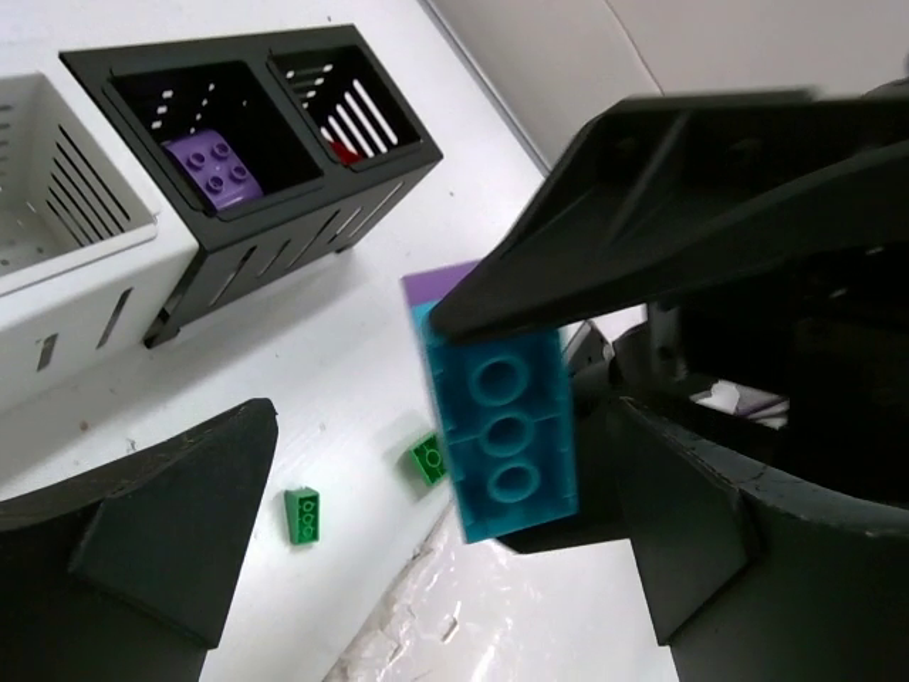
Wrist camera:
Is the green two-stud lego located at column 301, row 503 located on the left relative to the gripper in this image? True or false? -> True
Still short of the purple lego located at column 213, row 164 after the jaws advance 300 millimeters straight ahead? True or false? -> False
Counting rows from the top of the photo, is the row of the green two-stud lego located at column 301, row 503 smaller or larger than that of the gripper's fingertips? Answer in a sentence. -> The row number is larger for the green two-stud lego located at column 301, row 503.
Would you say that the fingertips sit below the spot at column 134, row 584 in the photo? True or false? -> False.
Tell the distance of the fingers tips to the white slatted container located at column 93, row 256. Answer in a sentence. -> The white slatted container located at column 93, row 256 sits 162 millimeters from the gripper's fingertips.
